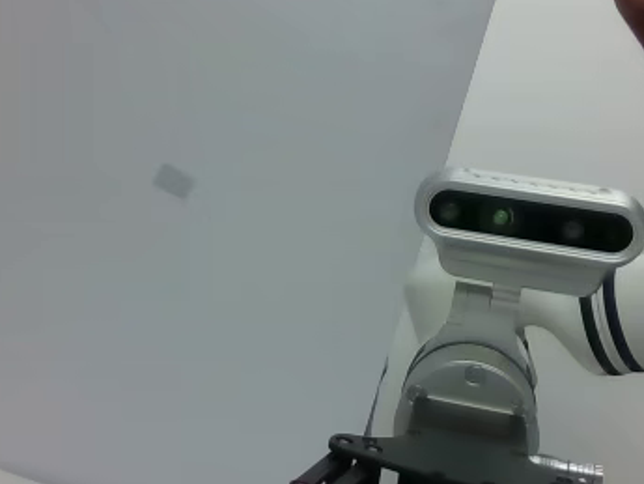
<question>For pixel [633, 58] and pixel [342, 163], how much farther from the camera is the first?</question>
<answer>Approximately 78.4 cm</answer>
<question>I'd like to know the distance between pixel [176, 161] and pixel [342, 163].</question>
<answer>Approximately 13.2 cm</answer>
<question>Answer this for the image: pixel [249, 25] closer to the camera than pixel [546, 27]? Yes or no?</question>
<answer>Yes</answer>
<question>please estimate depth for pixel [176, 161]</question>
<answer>Approximately 89.8 cm</answer>
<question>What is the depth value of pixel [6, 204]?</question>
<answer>Approximately 90.6 cm</answer>
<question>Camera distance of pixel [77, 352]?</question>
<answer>Approximately 90.5 cm</answer>
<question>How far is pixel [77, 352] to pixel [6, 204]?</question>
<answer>Approximately 13.3 cm</answer>
